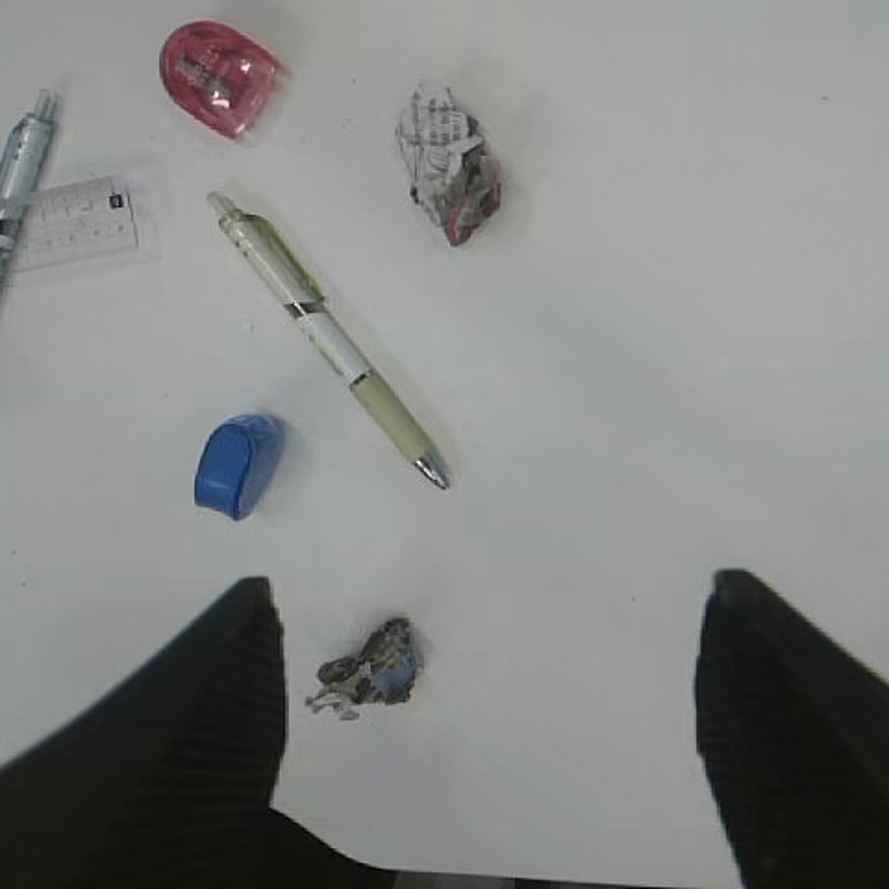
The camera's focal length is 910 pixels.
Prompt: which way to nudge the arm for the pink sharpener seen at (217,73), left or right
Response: Looks like left.

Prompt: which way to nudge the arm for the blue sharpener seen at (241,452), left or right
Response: Looks like left.

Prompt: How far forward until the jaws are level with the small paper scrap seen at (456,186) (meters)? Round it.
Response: About 0.24m, forward only.

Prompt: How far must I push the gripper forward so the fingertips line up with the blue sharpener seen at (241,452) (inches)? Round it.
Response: It's 8in.

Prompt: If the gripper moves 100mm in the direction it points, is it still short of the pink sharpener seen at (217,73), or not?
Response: yep

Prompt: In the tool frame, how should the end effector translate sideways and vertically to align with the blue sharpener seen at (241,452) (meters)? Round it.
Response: The gripper should go 0.09m to the left and 0.08m down.

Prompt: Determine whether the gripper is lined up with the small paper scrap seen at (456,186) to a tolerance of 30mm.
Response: yep

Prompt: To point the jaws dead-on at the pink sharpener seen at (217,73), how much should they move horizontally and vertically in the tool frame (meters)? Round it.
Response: To center the pink sharpener seen at (217,73) on the tool axis, the gripper moves 0.10m to the left and 0.05m up.

